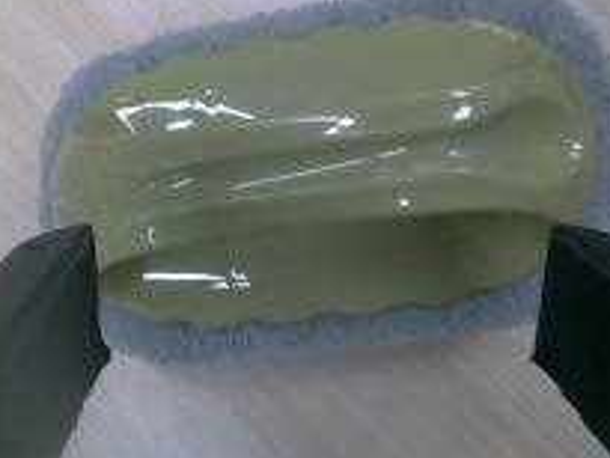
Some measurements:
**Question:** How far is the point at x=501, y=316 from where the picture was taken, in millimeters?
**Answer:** 147 millimeters

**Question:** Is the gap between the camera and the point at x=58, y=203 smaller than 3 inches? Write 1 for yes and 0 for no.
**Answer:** 0

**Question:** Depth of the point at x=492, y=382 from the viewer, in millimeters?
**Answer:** 168 millimeters

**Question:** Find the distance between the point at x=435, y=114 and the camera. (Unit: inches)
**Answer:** 5.1 inches

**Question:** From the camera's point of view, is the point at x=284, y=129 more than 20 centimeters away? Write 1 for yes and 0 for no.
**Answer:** 0

